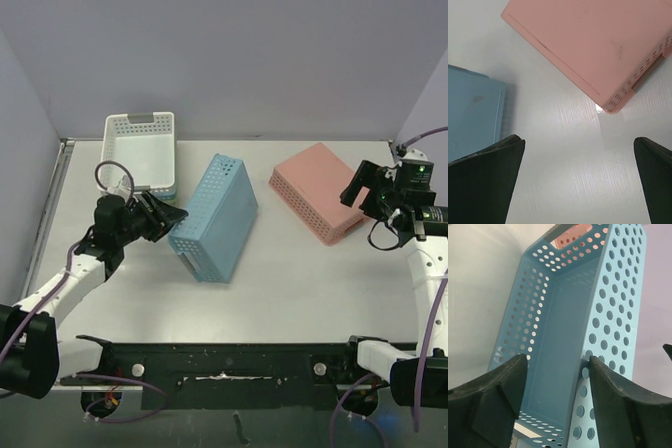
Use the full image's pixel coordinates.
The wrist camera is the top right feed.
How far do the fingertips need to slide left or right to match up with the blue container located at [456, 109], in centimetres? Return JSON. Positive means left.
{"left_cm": 21.0}
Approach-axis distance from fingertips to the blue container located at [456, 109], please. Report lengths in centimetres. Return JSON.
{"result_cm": 14.1}
